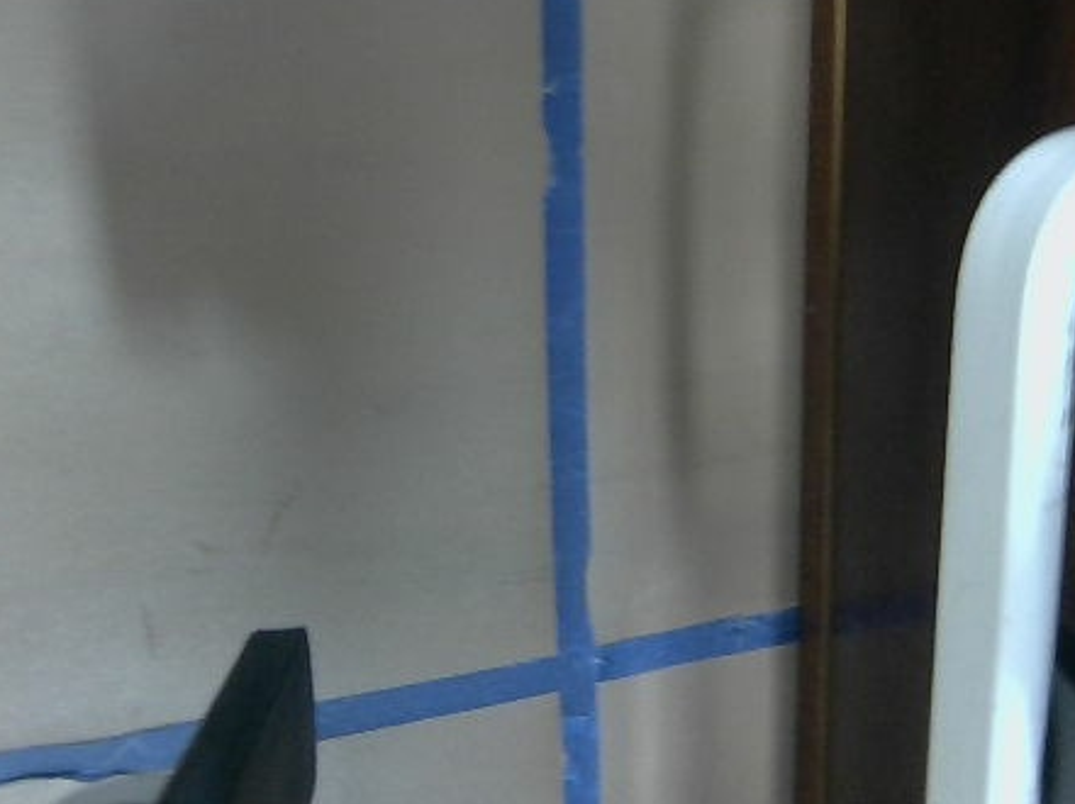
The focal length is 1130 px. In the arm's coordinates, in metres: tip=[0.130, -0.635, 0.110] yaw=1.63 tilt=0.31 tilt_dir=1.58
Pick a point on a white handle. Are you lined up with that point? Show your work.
White handle: pixel (1046, 215)
Spot straight below the gripper: (473, 429)
Gap right in the picture ~ 0.039 m
Gap up in the picture ~ 0.062 m
Picture right, in the arm's axes = (cos(yaw), sin(yaw)) = (cos(1.63), sin(1.63)) = (-0.059, 0.998)
Picture up, in the arm's axes = (-sin(yaw), cos(yaw)) = (-0.998, -0.059)
Move = gap right * picture right + gap up * picture up = 0.039 * (-0.059, 0.998) + 0.062 * (-0.998, -0.059) = (-0.064, 0.035) m
Target = tip + move = (0.130, -0.635) + (-0.064, 0.035) = (0.066, -0.600) m
Length of the move = sqrt((-0.064)**2 + 0.035**2) = 0.073 m
Lined up (within 0.02 m)? 0.073 >= 0.02, so no
